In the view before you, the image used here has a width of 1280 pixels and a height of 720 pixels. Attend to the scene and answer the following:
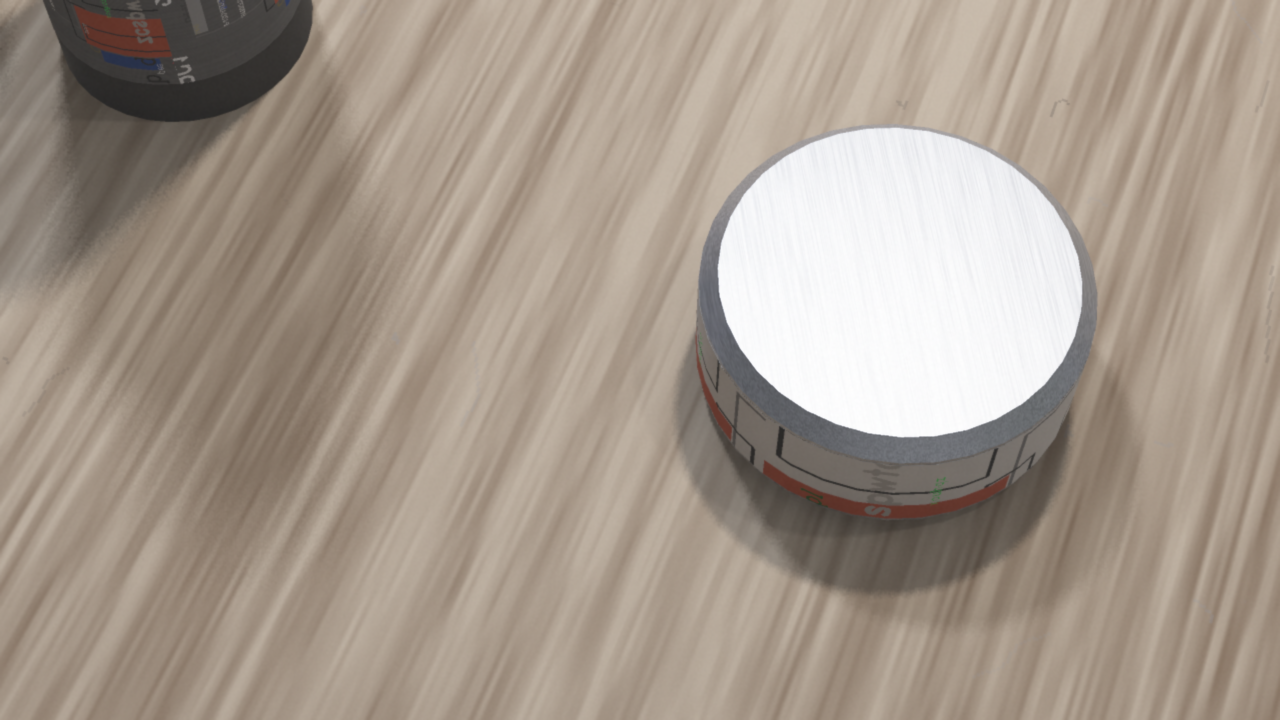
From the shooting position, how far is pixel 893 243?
451mm

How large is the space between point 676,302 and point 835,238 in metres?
0.049

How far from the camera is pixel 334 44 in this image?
521mm

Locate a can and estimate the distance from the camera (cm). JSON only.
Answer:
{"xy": [892, 320], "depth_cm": 44.2}

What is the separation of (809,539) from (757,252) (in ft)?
0.206

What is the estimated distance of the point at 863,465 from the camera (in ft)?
1.418

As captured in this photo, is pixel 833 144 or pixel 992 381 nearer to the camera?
pixel 992 381

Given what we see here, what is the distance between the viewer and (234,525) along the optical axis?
1.498ft

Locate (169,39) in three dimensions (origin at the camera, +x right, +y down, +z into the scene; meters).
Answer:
(-0.108, -0.073, 0.482)

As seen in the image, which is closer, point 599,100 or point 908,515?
point 908,515

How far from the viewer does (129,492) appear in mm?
460

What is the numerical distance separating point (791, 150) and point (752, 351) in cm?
5.3

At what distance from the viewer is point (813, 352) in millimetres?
438

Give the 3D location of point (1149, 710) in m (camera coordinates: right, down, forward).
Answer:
(0.105, 0.072, 0.436)

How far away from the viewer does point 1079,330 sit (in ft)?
1.447

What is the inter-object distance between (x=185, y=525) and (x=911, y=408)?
0.518 feet

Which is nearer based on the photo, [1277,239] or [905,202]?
[905,202]

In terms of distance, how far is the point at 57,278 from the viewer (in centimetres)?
48.8
